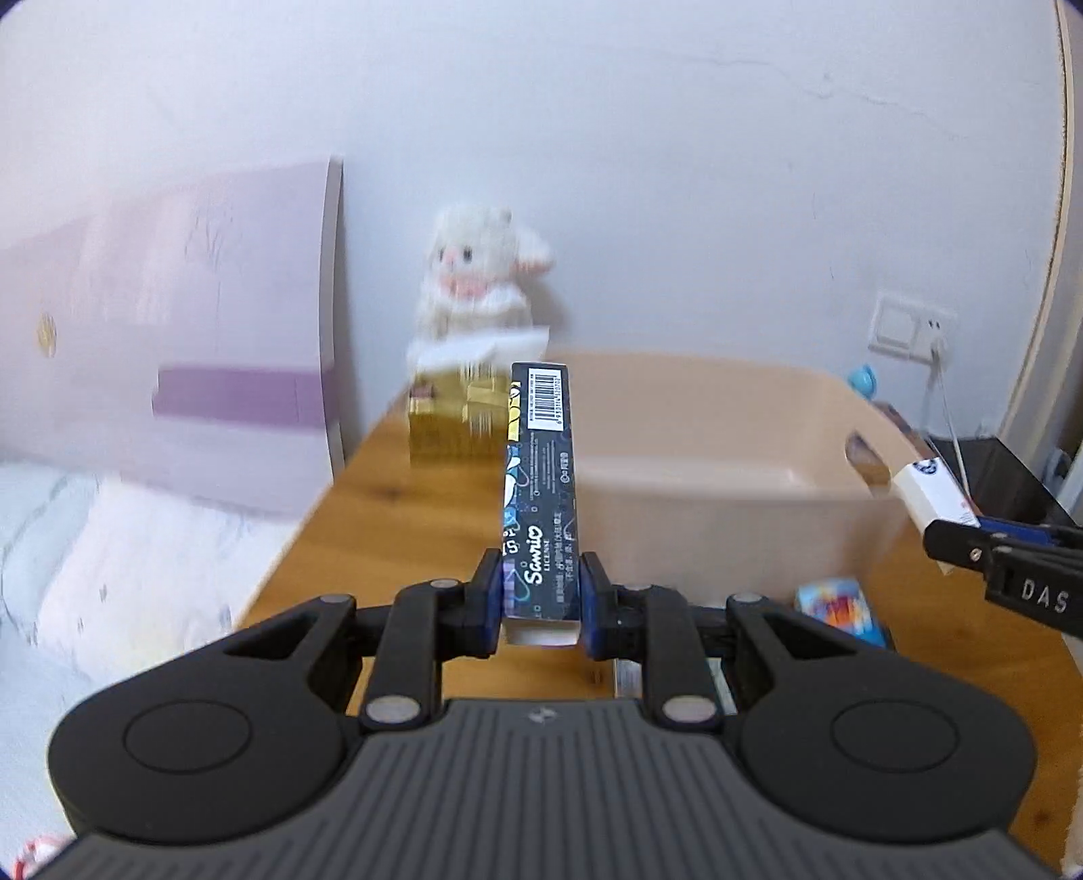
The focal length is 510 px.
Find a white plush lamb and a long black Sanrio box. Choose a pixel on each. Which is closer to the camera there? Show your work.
White plush lamb: at (476, 277), depth ≈ 56.5 cm
Long black Sanrio box: at (539, 488), depth ≈ 16.1 cm
Compare the depths: 16.1 < 56.5
Answer: long black Sanrio box
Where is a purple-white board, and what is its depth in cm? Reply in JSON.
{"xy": [168, 378], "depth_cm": 67.5}
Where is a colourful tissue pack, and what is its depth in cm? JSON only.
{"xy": [839, 606], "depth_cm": 28.4}
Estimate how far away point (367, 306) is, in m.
0.711
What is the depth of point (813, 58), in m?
0.460
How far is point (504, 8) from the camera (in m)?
0.477
